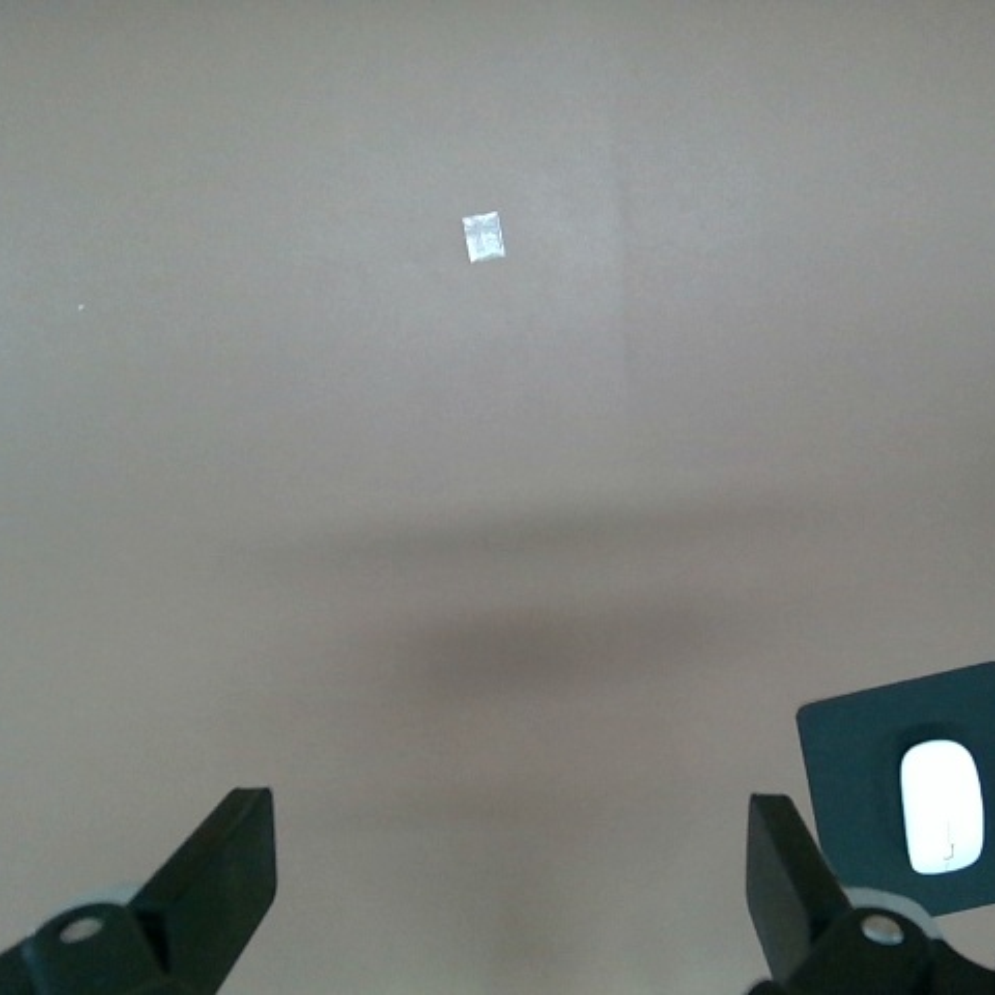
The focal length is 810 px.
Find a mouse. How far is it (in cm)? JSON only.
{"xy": [937, 772], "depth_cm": 60.7}
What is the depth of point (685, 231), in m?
0.544
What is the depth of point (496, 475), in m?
0.573
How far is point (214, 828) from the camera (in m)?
0.133
